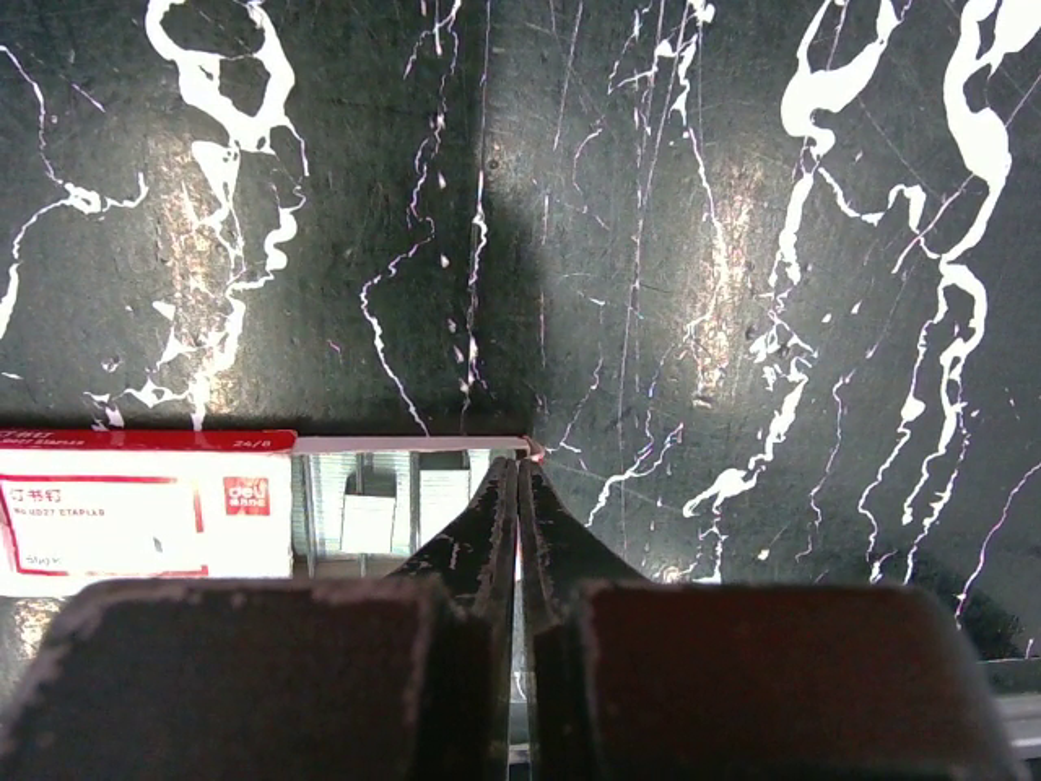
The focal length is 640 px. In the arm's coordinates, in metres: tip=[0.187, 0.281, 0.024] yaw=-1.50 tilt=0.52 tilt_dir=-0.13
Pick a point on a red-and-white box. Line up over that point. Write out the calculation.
Red-and-white box: pixel (100, 505)
Spot straight below the gripper: (514, 456)
Error right in the picture ≈ -0.095 m
Error up in the picture ≈ -0.001 m
Picture right, in the arm's axes = (cos(yaw), sin(yaw)) = (cos(-1.50), sin(-1.50)) = (0.071, -0.997)
Picture up, in the arm's axes = (-sin(yaw), cos(yaw)) = (0.997, 0.071)
Move = error right × picture right + error up × picture up = -0.095 × (0.071, -0.997) + (-0.001) × (0.997, 0.071) = (-0.008, 0.095) m
Goal = tip + move = (0.187, 0.281) + (-0.008, 0.095) = (0.179, 0.376) m
Length of the move = √((-0.008)² + 0.095²) = 0.095 m
Lined up before the move (within 0.02 m)? 0.095 ≥ 0.02, so no
